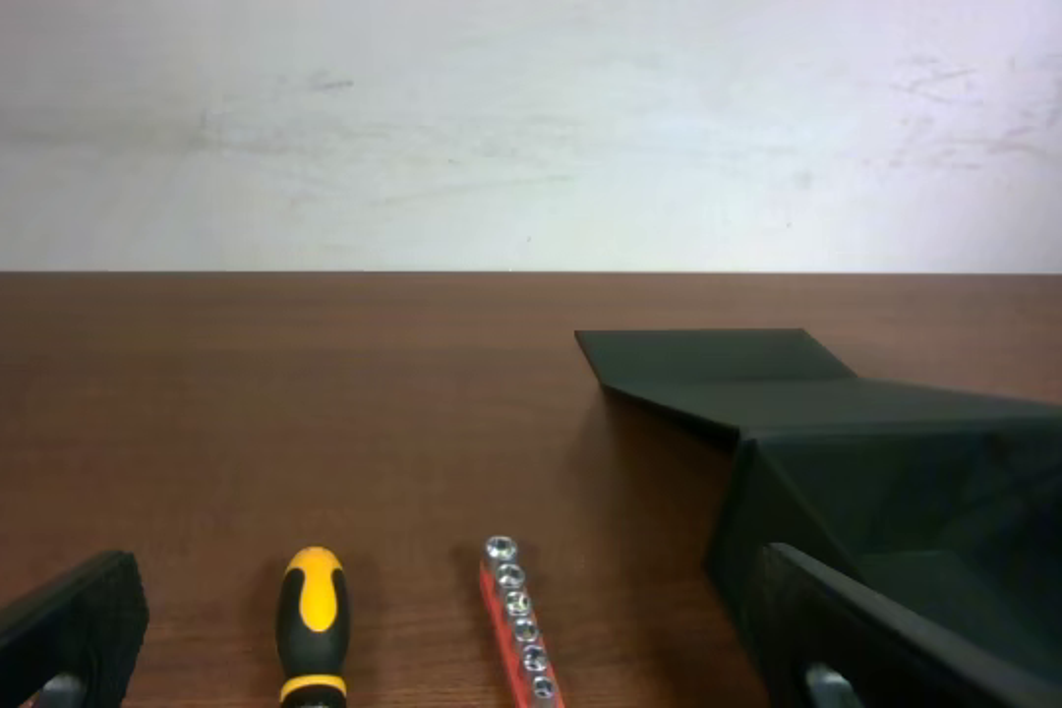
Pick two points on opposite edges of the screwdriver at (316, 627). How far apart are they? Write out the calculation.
True size ≈ 2.9 cm
Opposite edges: (276, 627), (349, 627)
Size in pixels = 349 - 276 = 73 px
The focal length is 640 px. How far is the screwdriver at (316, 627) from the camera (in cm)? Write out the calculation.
Depth = focal length * true size / size in pixels = 640 * 2.9 / 73 = 25.4 cm
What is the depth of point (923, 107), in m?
0.588
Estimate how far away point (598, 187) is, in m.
0.599
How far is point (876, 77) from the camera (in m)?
0.571
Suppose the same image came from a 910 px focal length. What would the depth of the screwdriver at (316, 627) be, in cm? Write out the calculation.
Depth = focal length * true size / size in pixels = 910 * 2.9 / 73 = 36.2 cm
